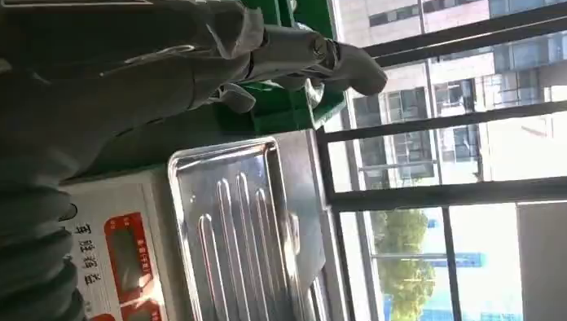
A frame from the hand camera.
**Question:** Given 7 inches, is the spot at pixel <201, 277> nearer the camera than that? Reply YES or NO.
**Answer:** NO.

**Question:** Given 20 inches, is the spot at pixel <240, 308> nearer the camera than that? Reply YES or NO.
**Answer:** YES.

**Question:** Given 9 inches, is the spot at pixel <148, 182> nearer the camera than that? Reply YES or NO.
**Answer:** NO.

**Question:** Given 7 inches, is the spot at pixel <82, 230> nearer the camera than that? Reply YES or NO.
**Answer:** NO.

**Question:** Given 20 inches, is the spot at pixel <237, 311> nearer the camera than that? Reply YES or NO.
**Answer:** YES.

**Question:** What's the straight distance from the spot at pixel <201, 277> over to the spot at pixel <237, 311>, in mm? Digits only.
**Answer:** 78

